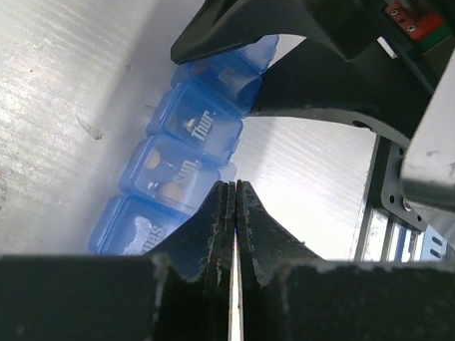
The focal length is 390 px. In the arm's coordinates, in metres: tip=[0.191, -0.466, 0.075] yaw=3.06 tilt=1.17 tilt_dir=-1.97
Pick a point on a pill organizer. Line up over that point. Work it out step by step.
Pill organizer: pixel (193, 116)
Going straight down, the gripper lands at: (191, 193)
Gap right in the picture ≈ -0.003 m
Gap up in the picture ≈ 0.034 m
Picture right, in the arm's axes = (cos(yaw), sin(yaw)) = (cos(3.06), sin(3.06)) = (-0.997, 0.082)
Picture up, in the arm's axes = (-sin(yaw), cos(yaw)) = (-0.082, -0.997)
Move = gap right × picture right + gap up × picture up = -0.003 × (-0.997, 0.082) + 0.034 × (-0.082, -0.997) = (0.000, -0.034) m
Goal = tip + move = (0.191, -0.466) + (0.000, -0.034) = (0.191, -0.500) m
Distance to move = √(0.000² + (-0.034)²) = 0.034 m
Lined up before the move (within 0.02 m)? 0.034 ≥ 0.02, so no
